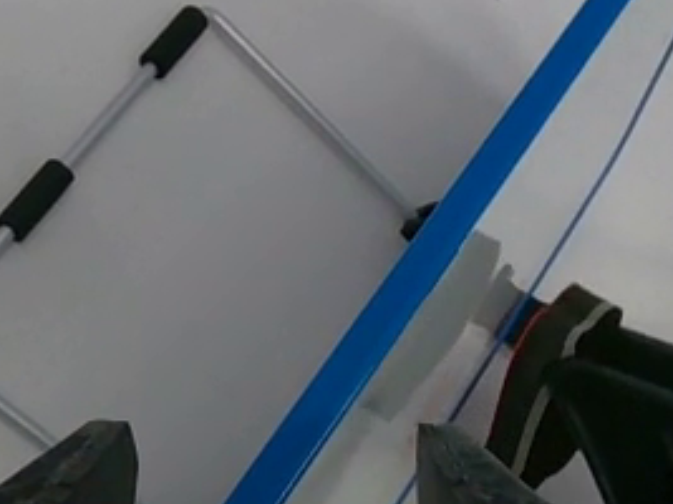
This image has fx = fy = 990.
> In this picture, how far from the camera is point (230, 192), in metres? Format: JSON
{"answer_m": 0.34}
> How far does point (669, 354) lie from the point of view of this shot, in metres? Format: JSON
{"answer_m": 0.31}
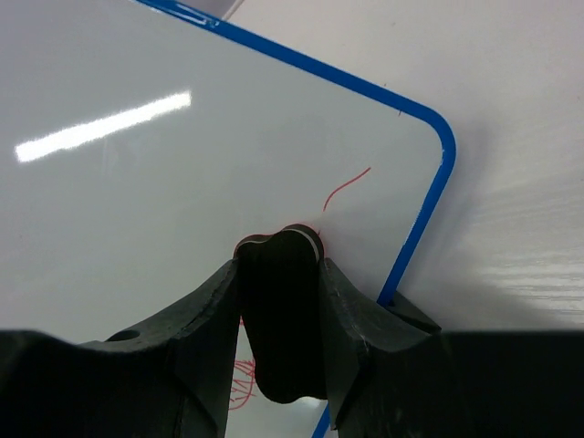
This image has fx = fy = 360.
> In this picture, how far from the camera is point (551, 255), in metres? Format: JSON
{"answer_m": 0.13}
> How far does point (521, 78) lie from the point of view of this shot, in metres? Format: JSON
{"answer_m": 0.15}
